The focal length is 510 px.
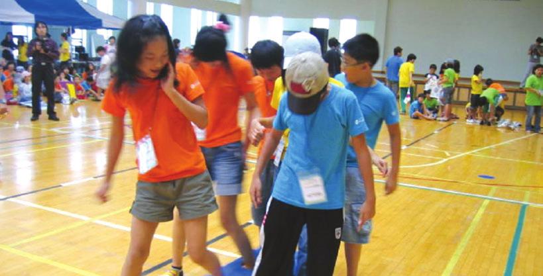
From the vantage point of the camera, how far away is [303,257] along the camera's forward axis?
3305 mm

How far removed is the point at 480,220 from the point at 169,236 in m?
3.07

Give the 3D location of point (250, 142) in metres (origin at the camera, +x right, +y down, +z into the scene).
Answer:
(-0.13, 0.03, 3.20)

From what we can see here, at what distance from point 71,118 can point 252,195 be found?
926 centimetres

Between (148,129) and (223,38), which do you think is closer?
(148,129)

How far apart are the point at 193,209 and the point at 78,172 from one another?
4258 mm

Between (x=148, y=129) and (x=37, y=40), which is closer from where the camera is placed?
(x=148, y=129)

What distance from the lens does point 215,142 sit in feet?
10.2

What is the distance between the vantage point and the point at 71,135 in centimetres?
887

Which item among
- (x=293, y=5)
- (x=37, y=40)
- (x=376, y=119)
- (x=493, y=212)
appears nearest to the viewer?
(x=376, y=119)

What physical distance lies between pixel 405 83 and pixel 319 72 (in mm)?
13684

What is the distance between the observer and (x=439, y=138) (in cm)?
1095

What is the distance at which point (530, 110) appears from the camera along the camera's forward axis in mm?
12805

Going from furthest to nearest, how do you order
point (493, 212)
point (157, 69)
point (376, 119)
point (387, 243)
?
point (493, 212) > point (387, 243) > point (376, 119) > point (157, 69)

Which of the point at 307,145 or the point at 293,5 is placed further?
the point at 293,5

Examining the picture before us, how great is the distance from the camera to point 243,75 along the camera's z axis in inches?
123

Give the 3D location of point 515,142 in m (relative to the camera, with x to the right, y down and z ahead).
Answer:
(5.26, 0.10, 11.00)

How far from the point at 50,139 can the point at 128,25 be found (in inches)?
270

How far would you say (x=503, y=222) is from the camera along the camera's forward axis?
5.11 meters

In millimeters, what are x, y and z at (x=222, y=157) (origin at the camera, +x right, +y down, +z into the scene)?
(-300, 118, 3117)

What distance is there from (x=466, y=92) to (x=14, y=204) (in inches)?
756

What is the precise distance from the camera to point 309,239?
8.01ft

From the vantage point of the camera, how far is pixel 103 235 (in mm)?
4168
